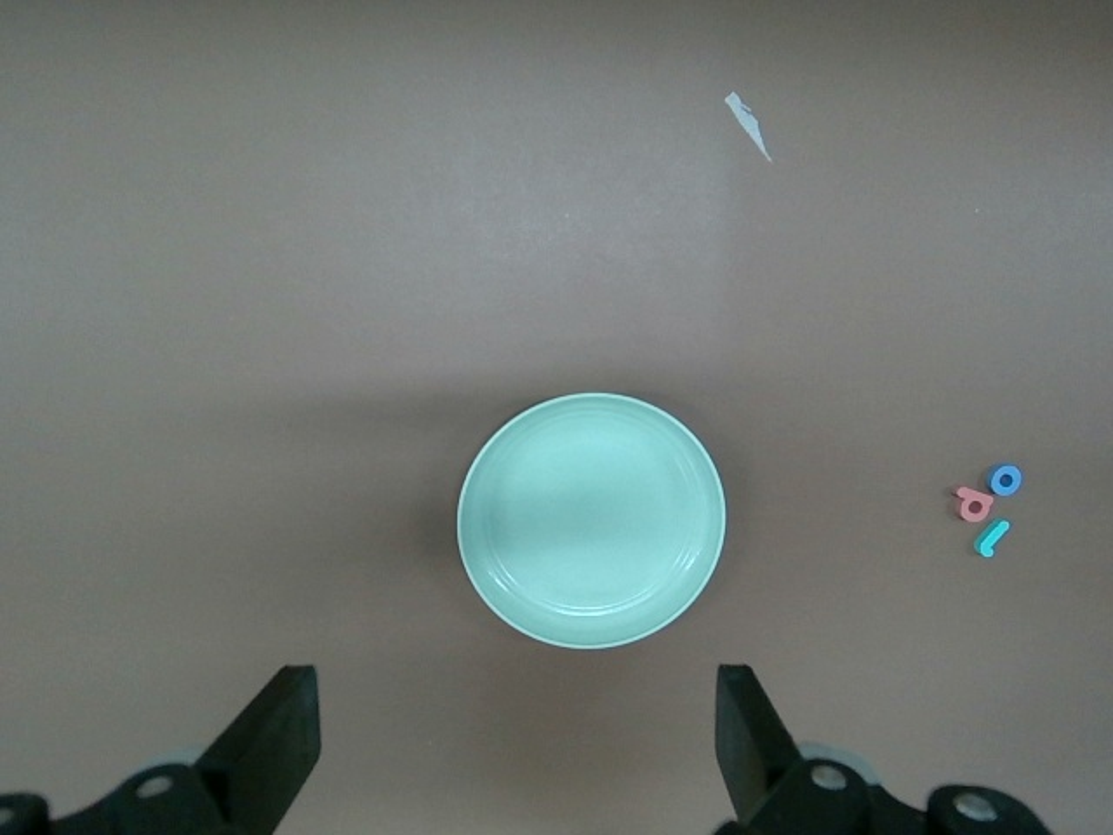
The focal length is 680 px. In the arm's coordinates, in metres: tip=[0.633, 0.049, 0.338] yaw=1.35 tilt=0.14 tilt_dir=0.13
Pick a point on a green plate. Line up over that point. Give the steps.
Green plate: pixel (592, 519)
Going straight down, the gripper lands at: (525, 414)
Offset right in the image ~ 0.049 m
Offset up in the image ~ -0.087 m
Image right, in the arm's axes = (cos(yaw), sin(yaw)) = (cos(1.35), sin(1.35)) = (0.219, 0.976)
Image up, in the arm's axes = (-sin(yaw), cos(yaw)) = (-0.976, 0.219)
Move = offset right * image right + offset up * image up = 0.049 * (0.219, 0.976) + (-0.087) * (-0.976, 0.219) = (0.096, 0.029) m
Target = tip + move = (0.633, 0.049) + (0.096, 0.029) = (0.729, 0.078) m
Distance to move = sqrt(0.096**2 + 0.029**2) = 0.100 m
Lined up before moving (within 0.02 m)? 0.100 >= 0.02, so no
